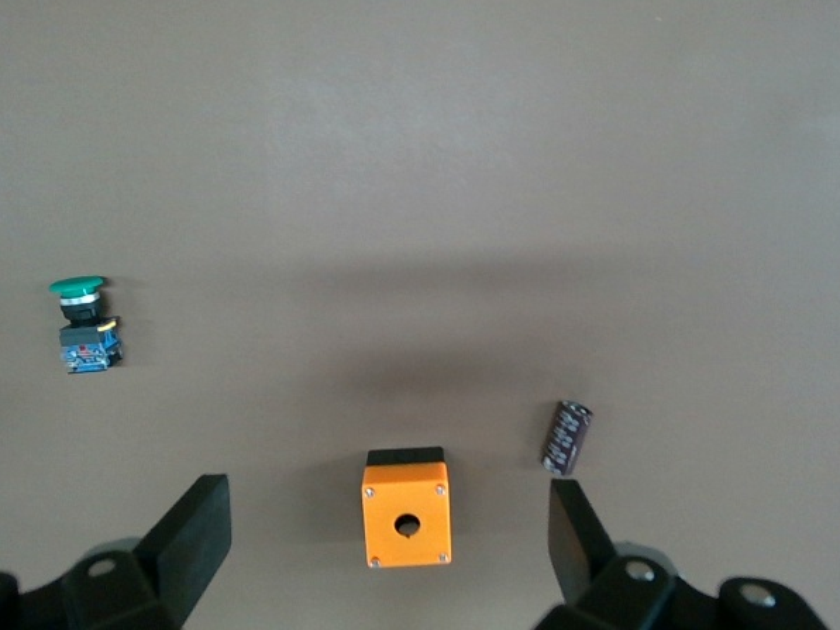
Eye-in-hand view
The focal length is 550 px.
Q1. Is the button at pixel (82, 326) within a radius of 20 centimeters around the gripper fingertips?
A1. no

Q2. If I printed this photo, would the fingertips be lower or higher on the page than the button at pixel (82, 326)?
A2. In the photo, the fingertips appear lower than the button at pixel (82, 326).

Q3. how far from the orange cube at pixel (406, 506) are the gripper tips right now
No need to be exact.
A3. Around 12 inches to the orange cube at pixel (406, 506).

